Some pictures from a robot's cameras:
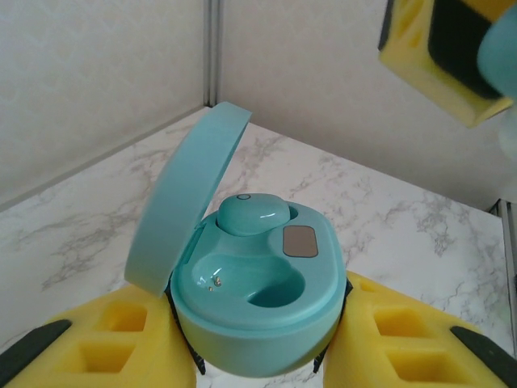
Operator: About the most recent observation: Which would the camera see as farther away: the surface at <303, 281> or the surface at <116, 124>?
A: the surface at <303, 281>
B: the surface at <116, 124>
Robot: B
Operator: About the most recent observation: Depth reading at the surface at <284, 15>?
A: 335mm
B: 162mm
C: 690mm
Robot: C
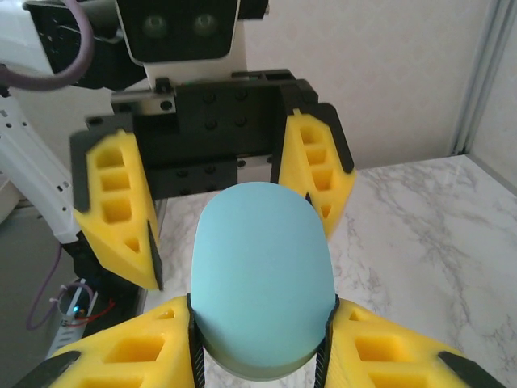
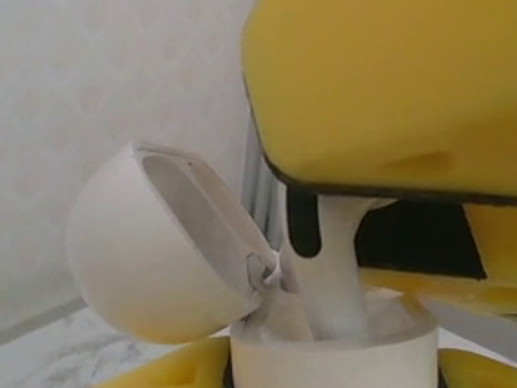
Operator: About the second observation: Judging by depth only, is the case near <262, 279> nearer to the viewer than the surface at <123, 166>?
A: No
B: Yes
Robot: B
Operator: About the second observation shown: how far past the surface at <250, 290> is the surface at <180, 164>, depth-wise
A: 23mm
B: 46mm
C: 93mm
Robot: C
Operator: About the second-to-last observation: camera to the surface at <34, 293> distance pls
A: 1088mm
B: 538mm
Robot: B
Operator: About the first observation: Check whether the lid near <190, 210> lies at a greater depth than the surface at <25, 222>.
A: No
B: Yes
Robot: A
